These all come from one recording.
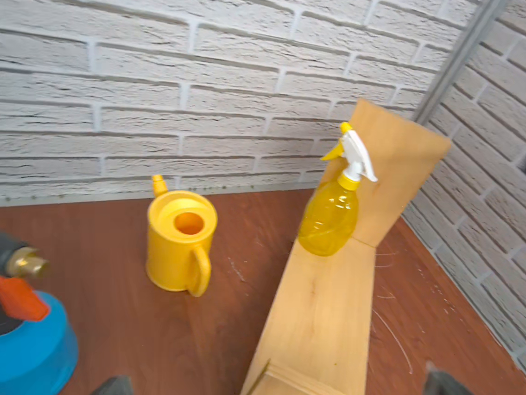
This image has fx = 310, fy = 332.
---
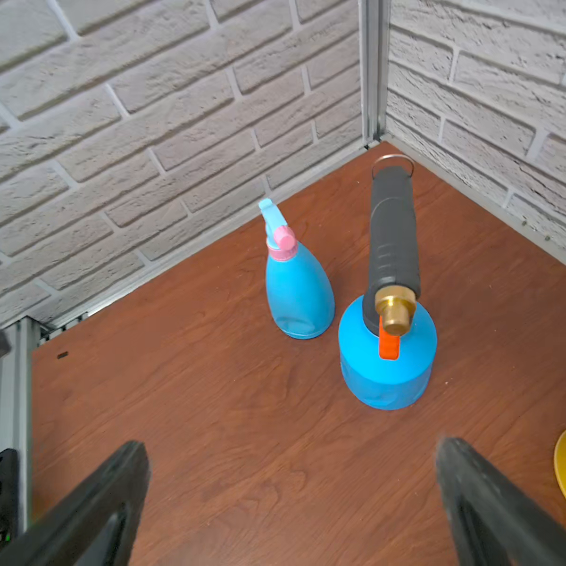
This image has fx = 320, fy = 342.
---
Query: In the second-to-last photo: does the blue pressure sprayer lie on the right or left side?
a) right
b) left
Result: b
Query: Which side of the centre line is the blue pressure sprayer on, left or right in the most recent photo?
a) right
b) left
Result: a
